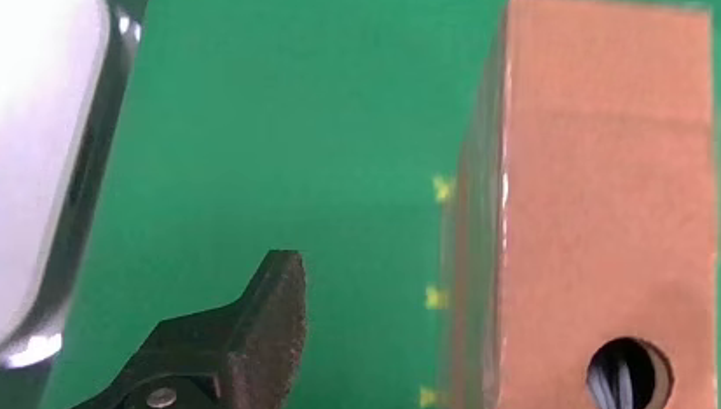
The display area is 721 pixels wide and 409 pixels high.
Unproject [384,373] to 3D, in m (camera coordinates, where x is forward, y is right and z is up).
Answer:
(0.411, 0.014, -0.091)

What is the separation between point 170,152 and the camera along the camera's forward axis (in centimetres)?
45.3

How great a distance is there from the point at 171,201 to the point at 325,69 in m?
0.113

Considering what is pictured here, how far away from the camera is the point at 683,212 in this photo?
0.525 feet

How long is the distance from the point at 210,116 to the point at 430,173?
0.422ft

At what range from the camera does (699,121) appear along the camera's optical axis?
0.165 metres

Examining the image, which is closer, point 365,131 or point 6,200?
point 365,131

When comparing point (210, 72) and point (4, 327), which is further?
point (4, 327)

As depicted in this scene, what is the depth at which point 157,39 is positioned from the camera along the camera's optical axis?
1.538ft

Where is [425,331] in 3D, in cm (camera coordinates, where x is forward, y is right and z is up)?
(41.3, 3.6, -6.9)

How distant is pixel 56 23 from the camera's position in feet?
2.983

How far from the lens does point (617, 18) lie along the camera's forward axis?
172 mm

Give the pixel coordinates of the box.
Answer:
(604, 261)

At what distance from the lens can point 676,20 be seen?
0.172 metres

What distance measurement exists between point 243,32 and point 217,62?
0.91 inches

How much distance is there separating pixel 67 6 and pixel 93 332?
0.582 metres

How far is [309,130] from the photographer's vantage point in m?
0.444
